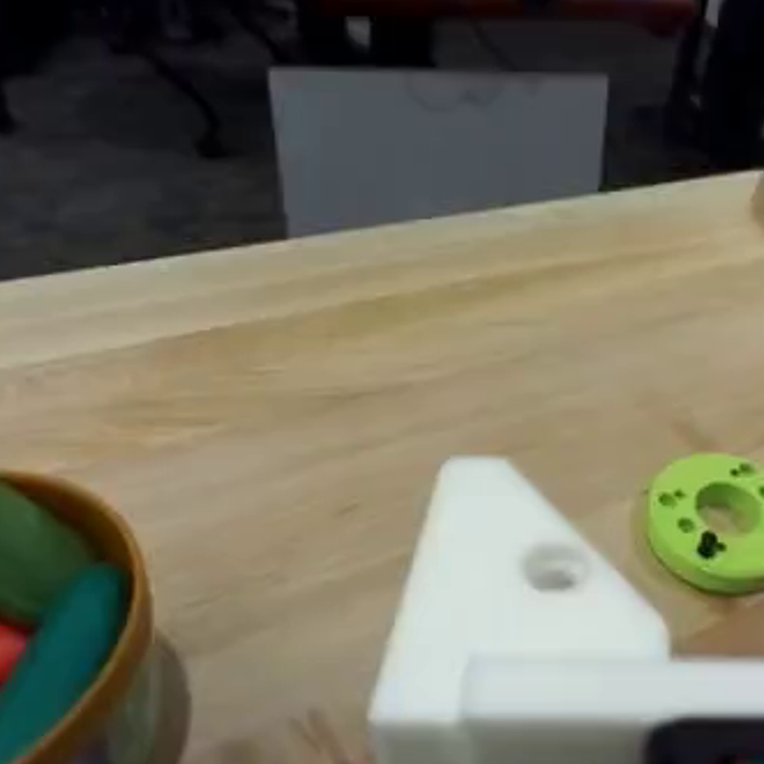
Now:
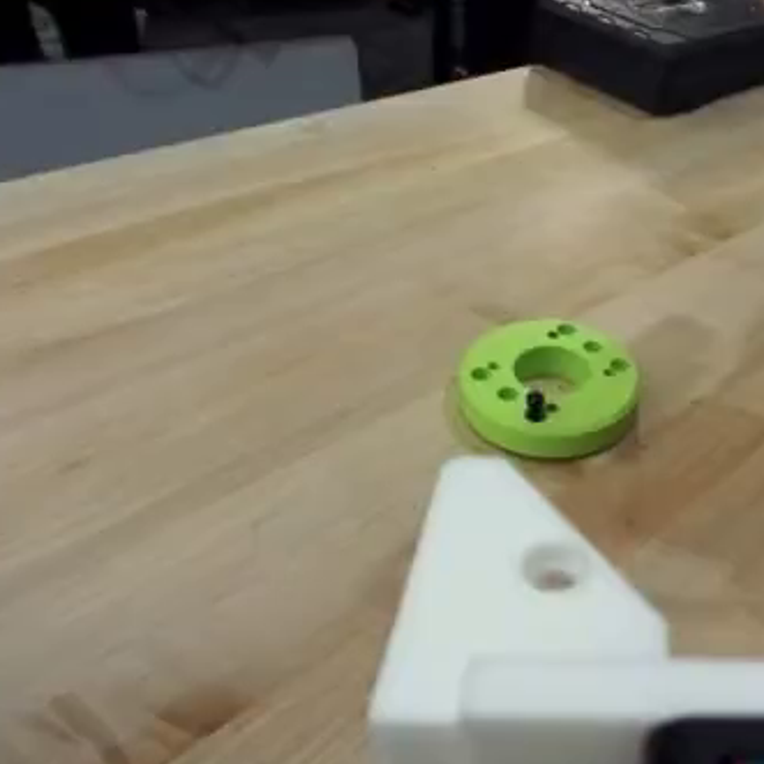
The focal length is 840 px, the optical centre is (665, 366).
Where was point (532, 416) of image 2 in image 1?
[702, 552]
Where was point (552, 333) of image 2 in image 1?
[735, 471]
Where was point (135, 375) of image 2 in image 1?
[400, 435]
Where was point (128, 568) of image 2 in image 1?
[373, 612]
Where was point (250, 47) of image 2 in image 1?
[520, 75]
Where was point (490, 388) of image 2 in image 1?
[672, 516]
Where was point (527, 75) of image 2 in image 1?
[759, 178]
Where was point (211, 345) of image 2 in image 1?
[459, 418]
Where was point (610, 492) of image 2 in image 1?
[755, 636]
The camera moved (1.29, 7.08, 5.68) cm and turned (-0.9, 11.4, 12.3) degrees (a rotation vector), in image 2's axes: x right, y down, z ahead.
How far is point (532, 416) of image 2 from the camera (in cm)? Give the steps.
In image 1: (702, 552)
Lens distortion: small
Without the rotation = (702, 552) rotated by (0.9, -11.4, -12.3) degrees = (573, 545)
Parallax in y = 545 - 416 = 129 px
Pixels from centre = 545 - 366 = 179 px
Depth = (focal length * move down - pixels from centre * move ahead) / parallax = (840 * 7.08 - 179 * 5.68) / 129 = (5947.2 - 1016.72) / 129 = 4930.48 / 129 = 38.2 cm
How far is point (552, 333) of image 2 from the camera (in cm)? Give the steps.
In image 1: (735, 471)
Lens distortion: small
Without the rotation = (735, 471) rotated by (0.9, -11.4, -12.3) degrees = (588, 458)
Parallax in y = 458 - 333 = 125 px
Pixels from centre = 458 - 366 = 92 px
Depth = (focal length * move down - pixels from centre * move ahead) / parallax = (840 * 7.08 - 92 * 5.68) / 125 = (5947.2 - 522.56) / 125 = 5424.64 / 125 = 43.4 cm
